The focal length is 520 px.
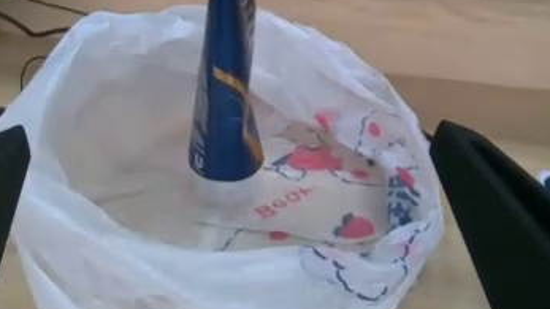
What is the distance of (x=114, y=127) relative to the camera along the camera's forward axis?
382 millimetres

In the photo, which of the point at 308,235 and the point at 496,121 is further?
the point at 496,121

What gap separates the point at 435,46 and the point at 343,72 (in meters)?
0.203

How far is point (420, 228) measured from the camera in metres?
0.302

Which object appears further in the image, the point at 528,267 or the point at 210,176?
the point at 210,176

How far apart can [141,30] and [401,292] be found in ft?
0.790

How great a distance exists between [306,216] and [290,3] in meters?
0.301

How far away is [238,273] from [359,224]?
0.121 meters

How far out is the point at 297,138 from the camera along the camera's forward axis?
1.471 ft

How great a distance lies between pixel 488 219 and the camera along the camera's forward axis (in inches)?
4.16

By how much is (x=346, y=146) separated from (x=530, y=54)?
0.874ft

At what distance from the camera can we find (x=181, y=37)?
1.222 ft

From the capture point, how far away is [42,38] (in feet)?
2.087

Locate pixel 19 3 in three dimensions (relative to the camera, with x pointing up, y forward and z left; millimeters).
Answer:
(200, 647, 338)

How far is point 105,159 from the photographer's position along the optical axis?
374mm

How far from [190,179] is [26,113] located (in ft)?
0.453

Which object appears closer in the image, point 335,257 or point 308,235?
point 335,257

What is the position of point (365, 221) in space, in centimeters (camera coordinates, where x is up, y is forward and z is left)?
(-4.7, 37.5, -6.0)

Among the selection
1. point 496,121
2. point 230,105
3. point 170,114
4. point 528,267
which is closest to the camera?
point 528,267

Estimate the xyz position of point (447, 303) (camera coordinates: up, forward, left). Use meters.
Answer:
(-0.086, 0.317, -0.097)

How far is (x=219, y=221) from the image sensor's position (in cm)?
35.9

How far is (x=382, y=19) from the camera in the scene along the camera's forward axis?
58.3 centimetres

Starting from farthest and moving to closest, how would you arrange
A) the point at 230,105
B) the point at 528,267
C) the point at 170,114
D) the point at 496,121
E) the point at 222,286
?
the point at 496,121 → the point at 170,114 → the point at 230,105 → the point at 222,286 → the point at 528,267
